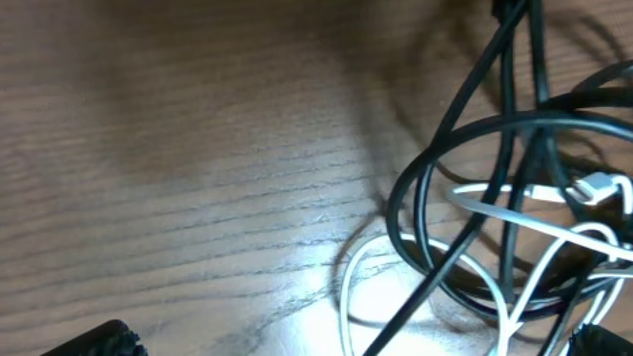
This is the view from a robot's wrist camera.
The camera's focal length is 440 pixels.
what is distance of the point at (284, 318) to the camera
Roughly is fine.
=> Maybe 188 millimetres.
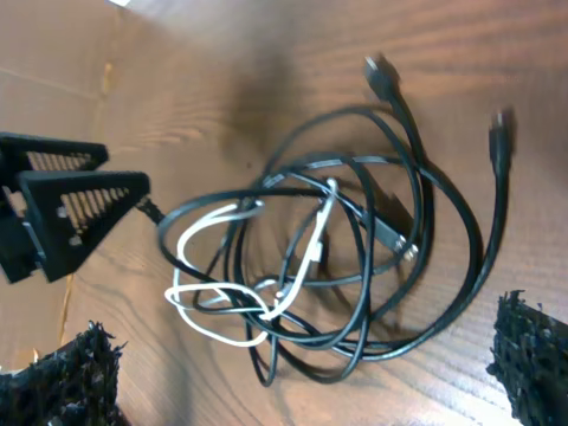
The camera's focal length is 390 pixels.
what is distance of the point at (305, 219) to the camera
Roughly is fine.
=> Maybe 298 millimetres.
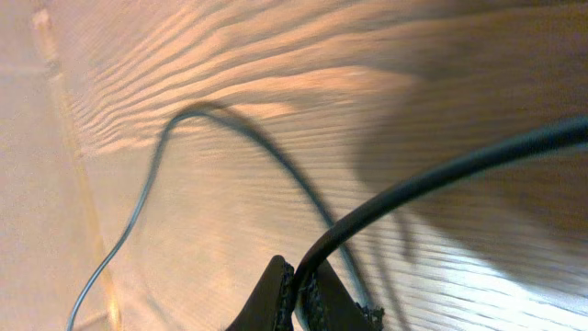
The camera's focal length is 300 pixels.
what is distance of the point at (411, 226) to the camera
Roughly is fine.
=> Maybe 112 millimetres.
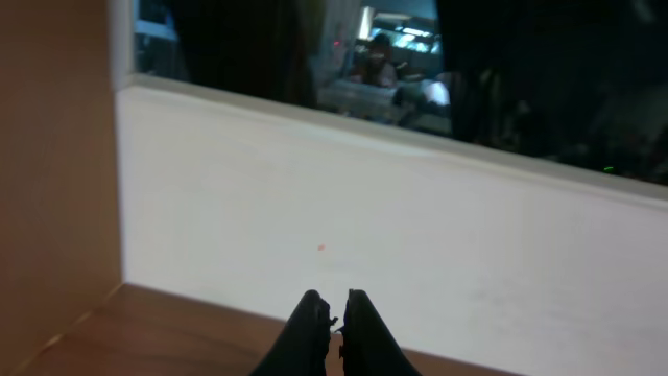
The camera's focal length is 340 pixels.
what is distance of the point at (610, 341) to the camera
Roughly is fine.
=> Maybe 561 millimetres.
